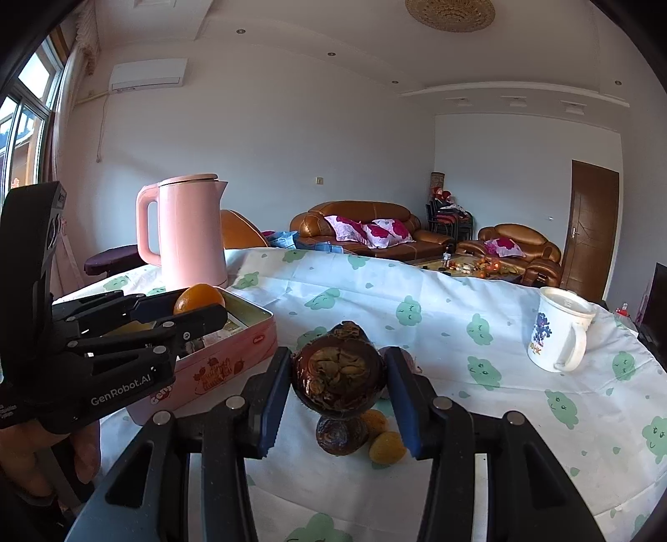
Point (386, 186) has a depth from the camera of 3.58 m.
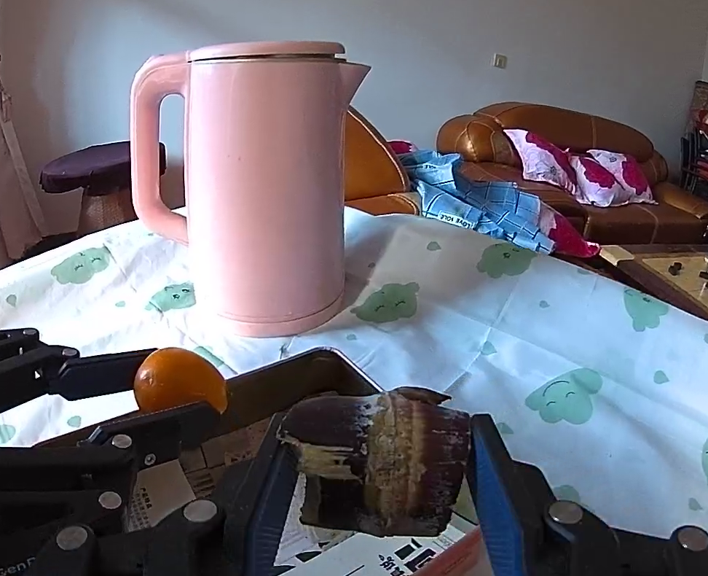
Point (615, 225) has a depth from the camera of 2.08 m.
